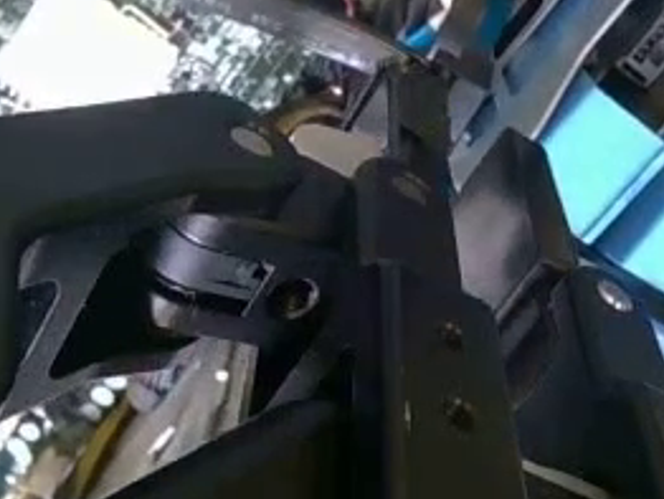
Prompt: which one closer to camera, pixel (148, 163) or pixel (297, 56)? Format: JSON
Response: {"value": "pixel (148, 163)"}

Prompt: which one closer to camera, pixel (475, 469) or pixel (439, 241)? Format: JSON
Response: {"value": "pixel (475, 469)"}

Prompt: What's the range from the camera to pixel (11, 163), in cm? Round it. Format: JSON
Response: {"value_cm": 9}

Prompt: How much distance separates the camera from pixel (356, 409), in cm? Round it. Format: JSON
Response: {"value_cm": 9}

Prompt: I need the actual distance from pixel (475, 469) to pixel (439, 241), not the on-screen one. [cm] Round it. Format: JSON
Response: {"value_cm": 3}

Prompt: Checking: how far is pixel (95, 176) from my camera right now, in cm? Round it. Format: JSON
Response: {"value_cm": 9}

